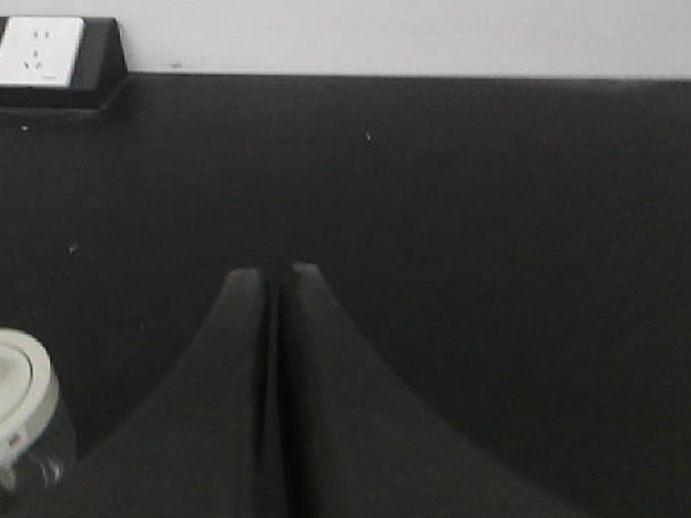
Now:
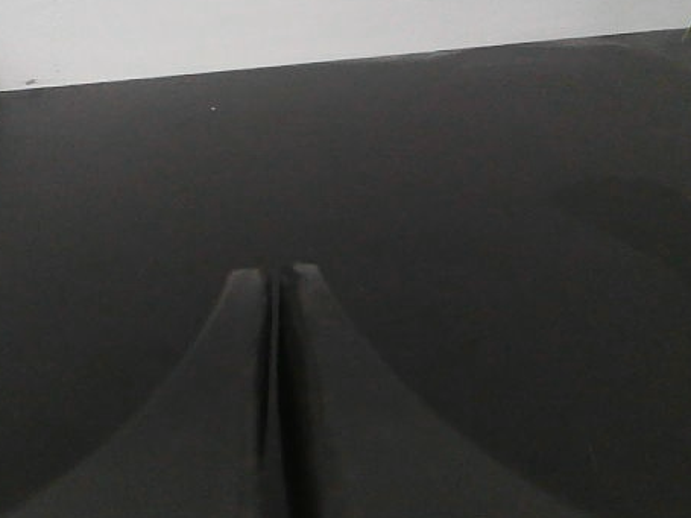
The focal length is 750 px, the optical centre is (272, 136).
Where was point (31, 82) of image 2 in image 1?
[176, 66]
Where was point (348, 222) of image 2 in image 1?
[526, 356]
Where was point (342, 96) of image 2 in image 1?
[514, 139]
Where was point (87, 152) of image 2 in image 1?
[236, 185]
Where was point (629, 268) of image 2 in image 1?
out of view
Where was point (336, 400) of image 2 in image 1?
on the gripper
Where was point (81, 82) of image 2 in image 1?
[226, 71]
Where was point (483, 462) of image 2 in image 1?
on the gripper
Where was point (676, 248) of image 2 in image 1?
out of view
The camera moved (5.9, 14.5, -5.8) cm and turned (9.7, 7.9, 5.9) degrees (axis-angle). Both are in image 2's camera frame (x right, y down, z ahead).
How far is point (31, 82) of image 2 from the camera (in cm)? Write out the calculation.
In image 1: (176, 66)
Lens distortion: small
Without the rotation = (176, 66) rotated by (-9.7, -7.9, -5.9) degrees = (68, 209)
Disparity in y = 209 − 82 = 127 px
Pixels from centre = 209 − 136 = 73 px
Depth = (focal length × move down − pixels from centre × move ahead) / disparity = (750 × 14.5 − 73 × (-5.8)) / 127 = (10875 − (-423.4)) / 127 = 11298.4 / 127 = 89.0 cm
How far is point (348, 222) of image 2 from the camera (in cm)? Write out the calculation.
In image 1: (526, 356)
Lens distortion: small
Without the rotation = (526, 356) rotated by (-9.7, -7.9, -5.9) degrees = (455, 467)
Disparity in y = 467 − 222 = 245 px
Pixels from centre = 467 − 136 = 331 px
Depth = (focal length × move down − pixels from centre × move ahead) / disparity = (750 × 14.5 − 331 × (-5.8)) / 245 = (10875 − (-1919.8)) / 245 = 12794.8 / 245 = 52.2 cm
